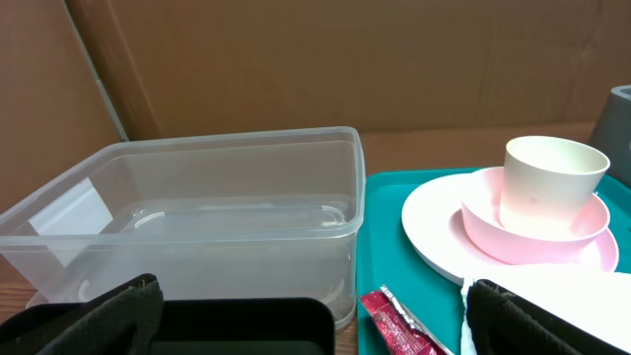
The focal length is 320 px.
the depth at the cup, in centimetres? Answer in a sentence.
Looking through the camera, the cup is about 26.7 centimetres away.
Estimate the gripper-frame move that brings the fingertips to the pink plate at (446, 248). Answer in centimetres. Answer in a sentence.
It's 13.0 centimetres to the right, 13.1 centimetres down and 18.6 centimetres forward in the gripper's frame.
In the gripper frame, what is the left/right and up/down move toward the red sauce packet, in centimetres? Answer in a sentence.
Lining the jaws up with the red sauce packet requires a translation of 4.9 centimetres to the right and 12.5 centimetres down.
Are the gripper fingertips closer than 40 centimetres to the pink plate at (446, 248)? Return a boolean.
True
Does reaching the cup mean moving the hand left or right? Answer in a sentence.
In this image, the cup sits on the gripper's right.
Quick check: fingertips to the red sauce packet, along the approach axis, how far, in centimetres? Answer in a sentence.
The gripper's remaining advance to be level with the red sauce packet is 11.0 centimetres.
